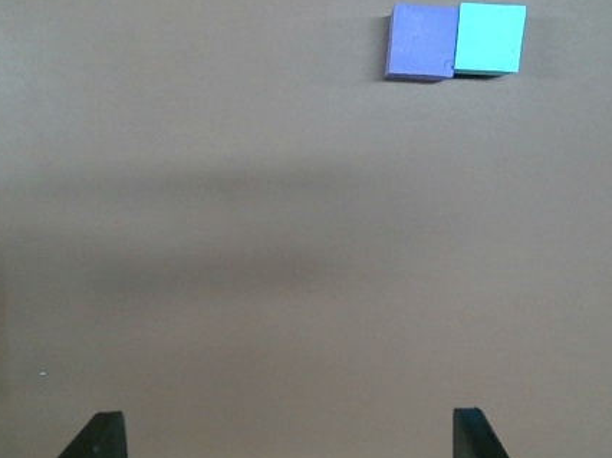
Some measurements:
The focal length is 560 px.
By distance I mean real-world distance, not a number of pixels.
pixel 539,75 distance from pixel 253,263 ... 14 inches
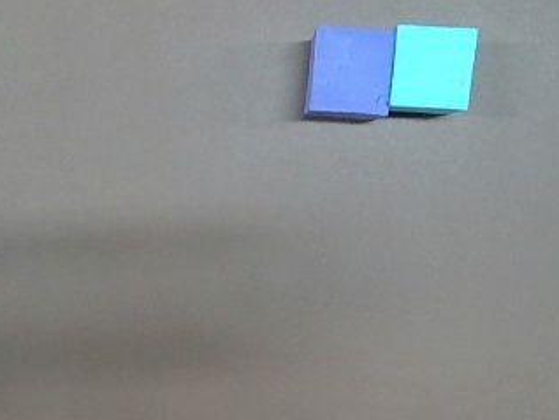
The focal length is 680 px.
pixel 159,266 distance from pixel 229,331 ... 3 inches
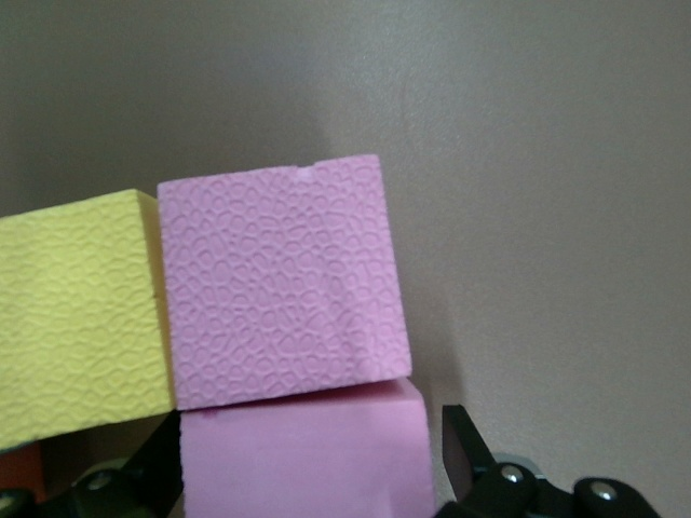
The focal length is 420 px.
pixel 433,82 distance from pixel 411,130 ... 1 inch
